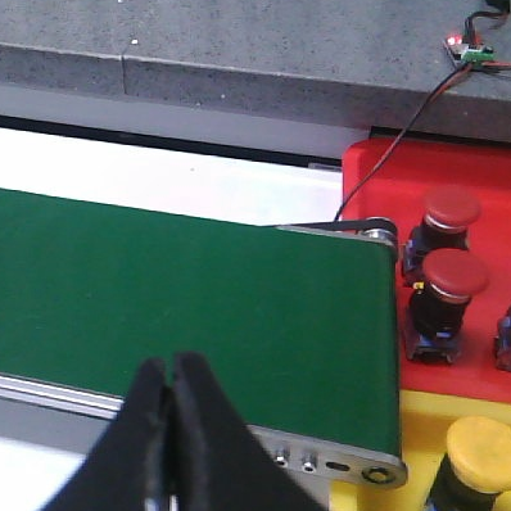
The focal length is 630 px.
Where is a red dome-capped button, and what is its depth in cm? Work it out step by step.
Location: (453, 208)
Edge pixels: (425, 206), (480, 206)
Span in pixels = 480 - 425 = 55 px
Actual span: about 3.5 cm
Depth = focal length * actual span / span in pixels = 630 * 3.5 / 55 = 40.1 cm
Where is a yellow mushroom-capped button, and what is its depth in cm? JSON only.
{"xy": [491, 459], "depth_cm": 29.8}
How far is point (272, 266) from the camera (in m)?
0.400
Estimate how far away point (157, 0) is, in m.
0.623
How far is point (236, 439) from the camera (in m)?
0.083
